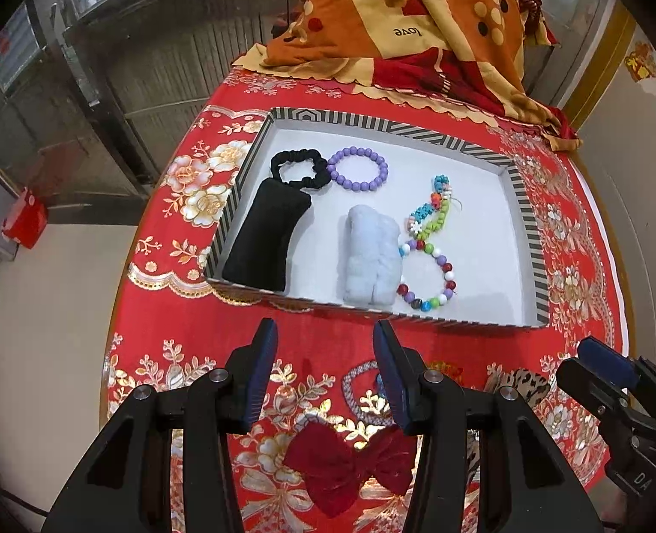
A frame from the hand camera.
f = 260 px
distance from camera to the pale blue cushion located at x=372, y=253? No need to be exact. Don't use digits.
twenty-one centimetres
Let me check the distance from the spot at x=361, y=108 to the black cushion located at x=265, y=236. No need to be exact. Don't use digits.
twenty-seven centimetres
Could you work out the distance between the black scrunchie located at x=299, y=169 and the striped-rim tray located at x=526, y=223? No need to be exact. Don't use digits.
twenty-eight centimetres
